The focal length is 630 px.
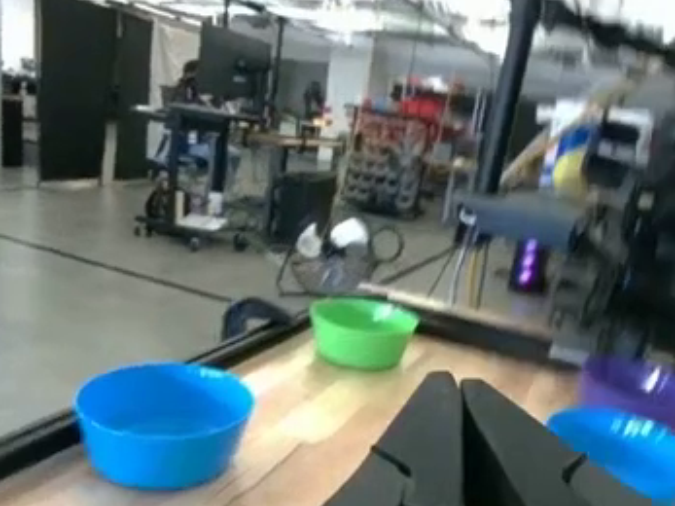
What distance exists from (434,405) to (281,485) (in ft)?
0.982

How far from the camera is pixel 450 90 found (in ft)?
13.431

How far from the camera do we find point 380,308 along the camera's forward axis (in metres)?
0.586

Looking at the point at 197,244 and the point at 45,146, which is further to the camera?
the point at 45,146

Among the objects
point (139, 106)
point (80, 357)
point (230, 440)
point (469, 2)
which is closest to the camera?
point (230, 440)

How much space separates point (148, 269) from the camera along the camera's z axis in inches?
120.72

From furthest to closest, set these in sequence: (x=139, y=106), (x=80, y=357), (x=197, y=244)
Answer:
(x=139, y=106) > (x=197, y=244) > (x=80, y=357)

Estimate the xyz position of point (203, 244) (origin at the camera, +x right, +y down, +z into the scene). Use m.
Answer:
(-0.707, -0.042, 3.494)

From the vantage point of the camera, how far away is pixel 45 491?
0.348 m

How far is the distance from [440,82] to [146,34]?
1.992 m

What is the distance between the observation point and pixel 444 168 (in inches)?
164.14

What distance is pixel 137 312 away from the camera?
2583mm

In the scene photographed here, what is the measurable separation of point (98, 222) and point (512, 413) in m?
3.891

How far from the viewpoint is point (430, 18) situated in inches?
165.83

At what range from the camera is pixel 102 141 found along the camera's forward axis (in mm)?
4435

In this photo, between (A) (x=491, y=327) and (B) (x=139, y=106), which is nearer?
(A) (x=491, y=327)

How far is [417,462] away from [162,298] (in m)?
2.769

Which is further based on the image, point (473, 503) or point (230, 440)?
point (230, 440)

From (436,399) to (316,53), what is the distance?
184.28 inches

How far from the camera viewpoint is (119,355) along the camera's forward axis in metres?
2.227

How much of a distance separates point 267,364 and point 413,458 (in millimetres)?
441

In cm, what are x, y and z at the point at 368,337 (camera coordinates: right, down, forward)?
(2.6, 6.7, 49.8)

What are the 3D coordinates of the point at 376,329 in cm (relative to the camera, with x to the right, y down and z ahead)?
(3.6, 7.0, 57.0)
